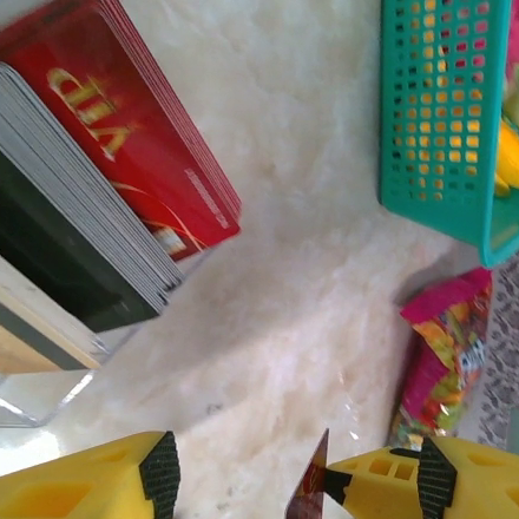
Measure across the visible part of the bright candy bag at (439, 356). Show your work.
True span ≈ 7.7 cm
Edges: (413, 354), (484, 362)
Span in the image = √((484 − 413)² + (362 − 354)²) = 71 px
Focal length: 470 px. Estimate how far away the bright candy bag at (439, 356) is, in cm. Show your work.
Distance = focal length × true span ÷ span in the image = 470 × 7.7 ÷ 71 = 51.0 cm
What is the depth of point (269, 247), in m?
0.308
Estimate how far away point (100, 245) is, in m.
0.141
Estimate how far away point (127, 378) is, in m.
0.236
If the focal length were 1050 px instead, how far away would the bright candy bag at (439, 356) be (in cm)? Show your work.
Distance = focal length × true span ÷ span in the image = 1050 × 7.7 ÷ 71 = 113.9 cm
